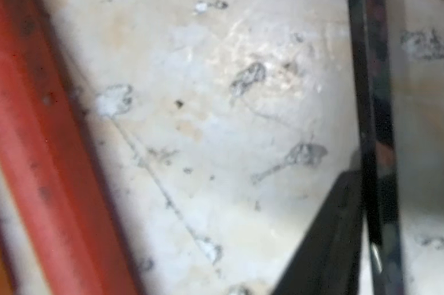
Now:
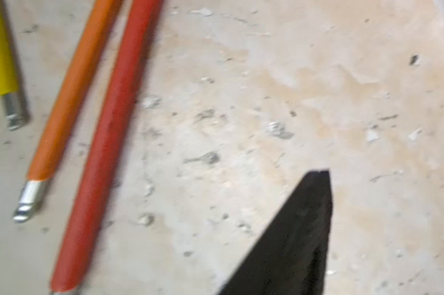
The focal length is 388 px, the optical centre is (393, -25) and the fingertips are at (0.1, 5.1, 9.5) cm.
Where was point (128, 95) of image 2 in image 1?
[53, 105]
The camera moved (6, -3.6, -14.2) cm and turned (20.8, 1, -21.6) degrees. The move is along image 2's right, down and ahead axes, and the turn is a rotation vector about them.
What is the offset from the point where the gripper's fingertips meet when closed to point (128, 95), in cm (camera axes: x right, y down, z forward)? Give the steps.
In image 1: (53, 105)
Lens distortion: small
Without the rotation = (53, 105) rotated by (-20.8, -1, 21.6) degrees = (-65, 117)
Disparity in x = -65 - 128 = -193 px
Pixels from centre = -65 - 393 = -458 px
Depth = (focal length * move right - pixels from centre * move ahead) / disparity = (388 * 6 - (-458) * (-14.2)) / (-193) = (2328 - 6503.6) / (-193) = -4175.6 / (-193) = 21.6 cm
Right of the camera: about -14.9 cm
Down from the camera: about 6.3 cm
From the fingertips = (right, down, depth) - fingertips = (-14.9, 6.3, 21.6) - (0.1, 5.1, 9.5) = (-15.0, 1.2, 12.1) cm
Between the fingers? no
